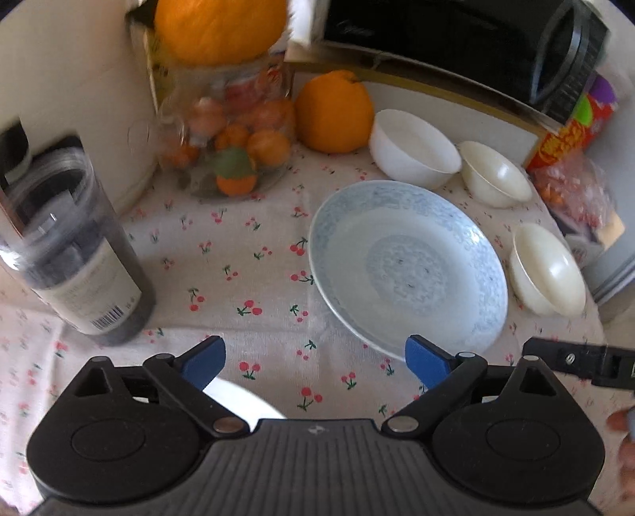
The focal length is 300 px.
How distant is the spot at pixel 149,488 from the dark canister at pixel 79,254?
[a] 10 inches
[b] 3 inches
[c] 5 inches
[d] 7 inches

[c]

Depth to the dark canister at pixel 79,254, please.
[a] 4 inches
[b] 9 inches

[a]

Which one is closer to the lens, the fruit jar at pixel 234,131 or the spot at pixel 95,368, in this image?
[a] the spot at pixel 95,368
[b] the fruit jar at pixel 234,131

[a]

Can you tell me which is farther away, the spot at pixel 460,365 or the spot at pixel 439,147?
[a] the spot at pixel 439,147
[b] the spot at pixel 460,365

[a]

Find the distance between the spot at pixel 528,82 and the fruit jar at pixel 234,131.
[a] 17 inches
[b] 4 inches
[c] 35 inches
[d] 8 inches

[a]

Could you tell me how far apart the spot at pixel 95,368 and the spot at pixel 460,365 really are?
[a] 3 inches
[b] 2 inches
[c] 5 inches

[c]

Let me check the distance from the spot at pixel 328,203 to the spot at pixel 169,201.
[a] 4 inches
[b] 3 inches
[c] 6 inches
[d] 9 inches

[c]

How much distance separates the camera from the spot at pixel 328,203?
[a] 18 inches
[b] 9 inches

[b]

